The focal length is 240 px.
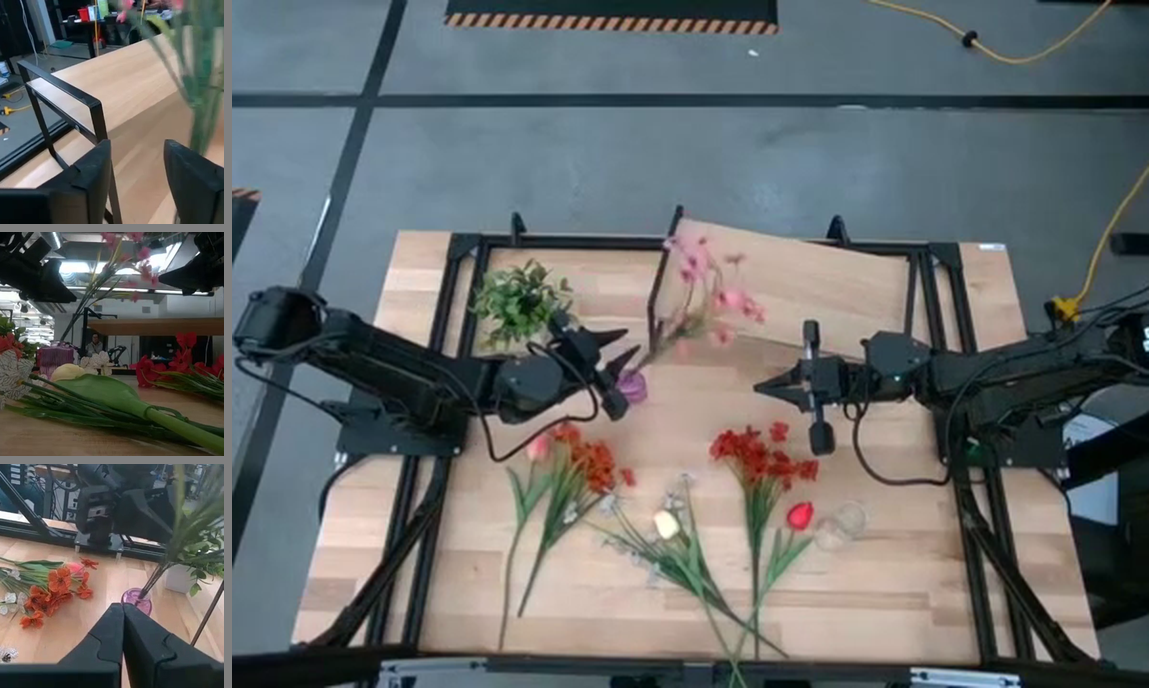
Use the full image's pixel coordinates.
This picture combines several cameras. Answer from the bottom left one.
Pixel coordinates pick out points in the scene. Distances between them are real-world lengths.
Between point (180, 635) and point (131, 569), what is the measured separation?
218 mm

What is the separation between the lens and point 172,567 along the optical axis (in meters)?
0.493

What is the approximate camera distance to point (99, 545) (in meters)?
0.617

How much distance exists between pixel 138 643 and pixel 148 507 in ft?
0.762

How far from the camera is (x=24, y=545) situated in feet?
1.928

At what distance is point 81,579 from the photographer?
473mm

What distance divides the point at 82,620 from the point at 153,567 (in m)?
0.285

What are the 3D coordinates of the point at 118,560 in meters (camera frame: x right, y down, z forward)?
(0.015, -0.040, 0.609)

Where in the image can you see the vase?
(136, 600)

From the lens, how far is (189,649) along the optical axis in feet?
0.215

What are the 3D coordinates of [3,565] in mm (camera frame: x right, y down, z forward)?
(-226, -22, 489)

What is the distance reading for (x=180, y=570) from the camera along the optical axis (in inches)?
19.27

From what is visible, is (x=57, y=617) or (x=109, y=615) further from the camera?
(x=57, y=617)

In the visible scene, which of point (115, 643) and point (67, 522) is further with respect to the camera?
point (67, 522)

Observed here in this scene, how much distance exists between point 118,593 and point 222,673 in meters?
0.447

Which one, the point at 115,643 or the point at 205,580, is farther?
the point at 205,580

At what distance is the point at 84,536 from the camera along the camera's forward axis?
0.636 meters

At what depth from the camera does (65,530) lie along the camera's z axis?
658 millimetres
